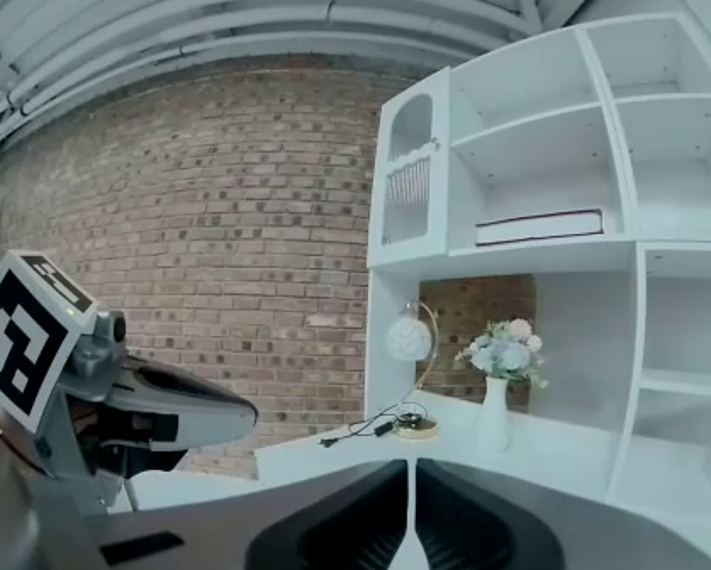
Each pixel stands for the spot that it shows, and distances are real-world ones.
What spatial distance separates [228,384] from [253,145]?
1.059 metres

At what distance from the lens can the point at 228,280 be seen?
1.091m

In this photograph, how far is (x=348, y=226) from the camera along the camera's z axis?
1.108 m

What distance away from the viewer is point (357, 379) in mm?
1020

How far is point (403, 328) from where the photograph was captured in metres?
0.663

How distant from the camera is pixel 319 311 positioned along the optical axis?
3.494 ft

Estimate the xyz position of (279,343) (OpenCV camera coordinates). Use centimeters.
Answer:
(-31.9, 23.1, 105.1)

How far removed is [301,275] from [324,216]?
267mm

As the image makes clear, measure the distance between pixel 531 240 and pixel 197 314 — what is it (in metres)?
1.223

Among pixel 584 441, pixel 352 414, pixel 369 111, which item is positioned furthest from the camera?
pixel 369 111

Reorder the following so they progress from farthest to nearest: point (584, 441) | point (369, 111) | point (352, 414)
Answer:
point (369, 111), point (352, 414), point (584, 441)

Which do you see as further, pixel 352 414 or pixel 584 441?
pixel 352 414

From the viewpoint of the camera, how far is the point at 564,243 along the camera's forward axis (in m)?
0.388

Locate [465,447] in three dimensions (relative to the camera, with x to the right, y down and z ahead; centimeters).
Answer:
(27.6, 42.2, 53.9)

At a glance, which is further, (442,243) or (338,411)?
(338,411)

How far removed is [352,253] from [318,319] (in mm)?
304

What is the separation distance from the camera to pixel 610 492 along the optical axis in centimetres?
21.0

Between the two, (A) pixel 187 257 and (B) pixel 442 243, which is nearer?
(B) pixel 442 243

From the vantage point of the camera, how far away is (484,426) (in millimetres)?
518

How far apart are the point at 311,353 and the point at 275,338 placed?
160mm

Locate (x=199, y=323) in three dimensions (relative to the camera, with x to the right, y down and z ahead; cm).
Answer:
(-67.6, 13.9, 106.8)

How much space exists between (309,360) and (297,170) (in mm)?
819

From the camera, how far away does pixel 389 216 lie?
78.8 centimetres
